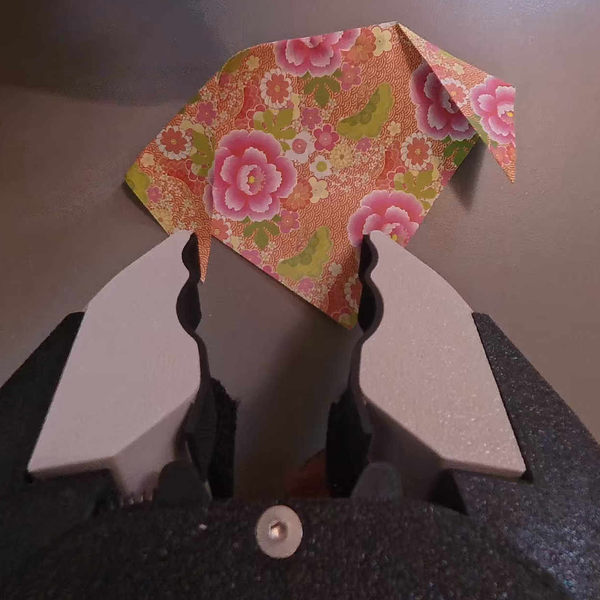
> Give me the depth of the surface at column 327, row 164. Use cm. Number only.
14.5
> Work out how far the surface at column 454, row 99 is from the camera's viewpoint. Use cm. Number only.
13.5
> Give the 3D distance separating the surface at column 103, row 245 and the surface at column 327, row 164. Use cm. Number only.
8.9
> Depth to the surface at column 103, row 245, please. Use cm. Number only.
14.2
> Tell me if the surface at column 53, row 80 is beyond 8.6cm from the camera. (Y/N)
Y.
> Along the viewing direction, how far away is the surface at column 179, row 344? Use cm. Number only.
8.3
